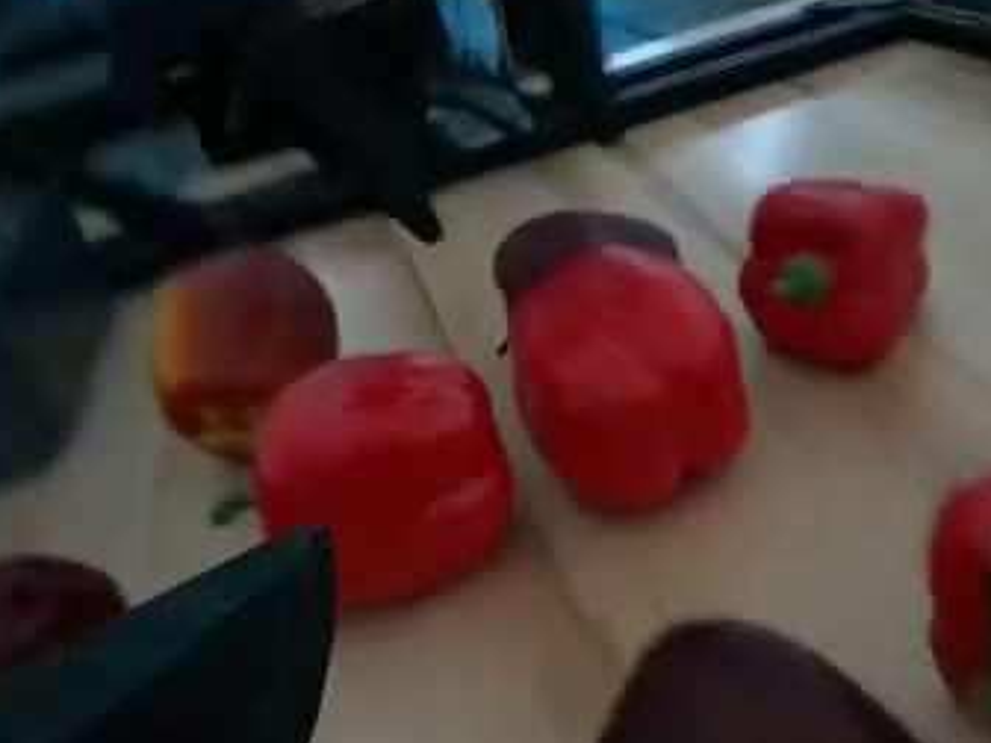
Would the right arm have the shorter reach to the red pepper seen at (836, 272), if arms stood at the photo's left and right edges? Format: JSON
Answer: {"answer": "yes"}
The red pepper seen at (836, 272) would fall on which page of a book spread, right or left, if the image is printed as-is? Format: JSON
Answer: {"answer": "right"}
